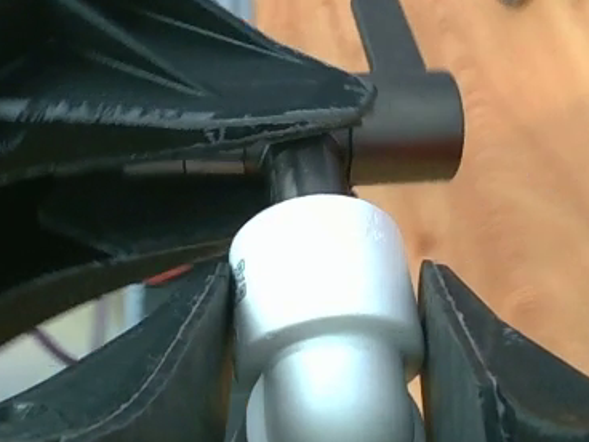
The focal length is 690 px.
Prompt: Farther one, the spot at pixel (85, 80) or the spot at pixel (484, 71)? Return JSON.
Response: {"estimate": "spot at pixel (484, 71)"}

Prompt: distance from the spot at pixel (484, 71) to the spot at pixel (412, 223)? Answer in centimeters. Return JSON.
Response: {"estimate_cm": 11}

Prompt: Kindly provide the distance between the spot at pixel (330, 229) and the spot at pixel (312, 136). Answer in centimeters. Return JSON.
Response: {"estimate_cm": 3}

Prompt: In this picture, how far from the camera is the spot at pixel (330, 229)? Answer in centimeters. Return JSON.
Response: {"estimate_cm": 13}

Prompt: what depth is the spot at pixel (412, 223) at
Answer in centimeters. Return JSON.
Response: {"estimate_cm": 43}

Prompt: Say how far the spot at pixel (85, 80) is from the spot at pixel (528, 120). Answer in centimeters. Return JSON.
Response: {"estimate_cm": 31}

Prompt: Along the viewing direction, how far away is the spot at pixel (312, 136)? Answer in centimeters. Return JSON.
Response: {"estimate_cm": 16}

